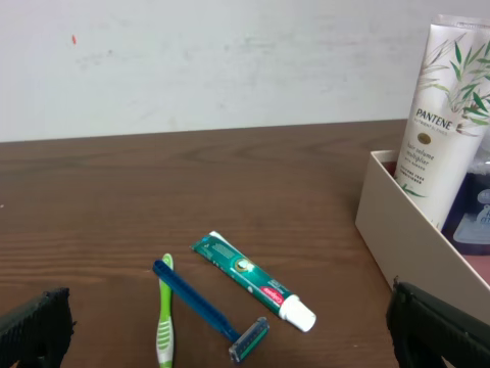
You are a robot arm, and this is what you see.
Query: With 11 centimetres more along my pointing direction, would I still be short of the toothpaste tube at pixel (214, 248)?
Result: Yes.
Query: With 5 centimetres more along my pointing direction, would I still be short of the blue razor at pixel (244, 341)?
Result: Yes.
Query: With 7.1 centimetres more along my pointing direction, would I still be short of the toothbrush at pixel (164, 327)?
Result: Yes.
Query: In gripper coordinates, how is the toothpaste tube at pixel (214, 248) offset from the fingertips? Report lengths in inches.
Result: 0.3 inches left, 5.1 inches down and 7.8 inches forward.
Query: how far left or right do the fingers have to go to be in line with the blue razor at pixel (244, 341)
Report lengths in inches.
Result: 0.6 inches right.
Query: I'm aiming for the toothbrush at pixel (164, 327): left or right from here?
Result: Left.
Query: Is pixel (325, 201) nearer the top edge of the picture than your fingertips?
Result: Yes.
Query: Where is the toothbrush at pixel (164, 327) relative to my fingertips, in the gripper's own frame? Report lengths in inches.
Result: 1.7 inches left, 5.5 inches down and 4.3 inches forward.
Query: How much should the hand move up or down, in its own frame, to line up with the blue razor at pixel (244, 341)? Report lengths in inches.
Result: 5.6 inches down.
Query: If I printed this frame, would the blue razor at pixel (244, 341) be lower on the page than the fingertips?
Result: Yes.
